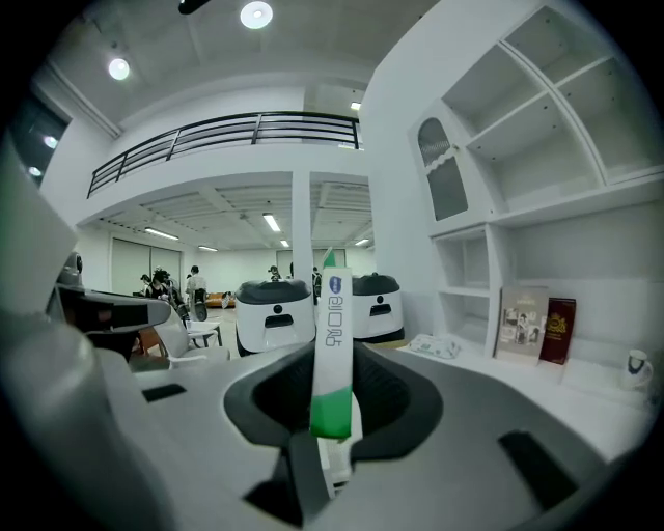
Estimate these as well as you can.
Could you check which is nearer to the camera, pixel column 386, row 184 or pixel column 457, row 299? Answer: pixel column 457, row 299
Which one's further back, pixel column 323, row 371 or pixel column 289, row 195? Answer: pixel column 289, row 195
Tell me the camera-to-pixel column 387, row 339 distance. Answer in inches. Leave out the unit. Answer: 41.8
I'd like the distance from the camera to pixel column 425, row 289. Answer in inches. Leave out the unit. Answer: 43.4
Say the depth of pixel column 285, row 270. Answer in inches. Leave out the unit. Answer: 216.5
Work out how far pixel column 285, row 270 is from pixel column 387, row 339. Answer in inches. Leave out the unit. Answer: 194.2
